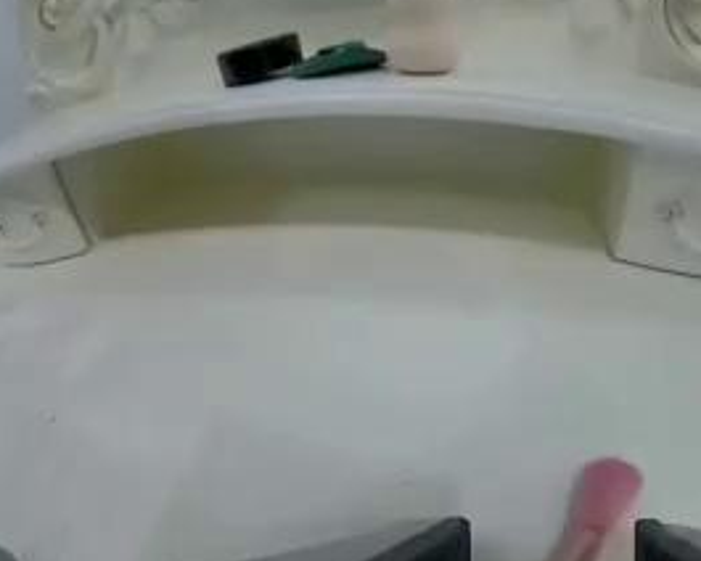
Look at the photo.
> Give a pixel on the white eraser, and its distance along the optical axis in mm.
I don't see a white eraser.
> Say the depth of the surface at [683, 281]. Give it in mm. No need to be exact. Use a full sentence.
The camera's distance to the surface at [683, 281] comes out to 167 mm.
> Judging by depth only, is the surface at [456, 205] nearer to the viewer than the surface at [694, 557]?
No.
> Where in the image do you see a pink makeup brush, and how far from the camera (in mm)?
[601, 498], 95 mm
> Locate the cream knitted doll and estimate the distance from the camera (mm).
I can't tell, because I don't see any cream knitted doll.
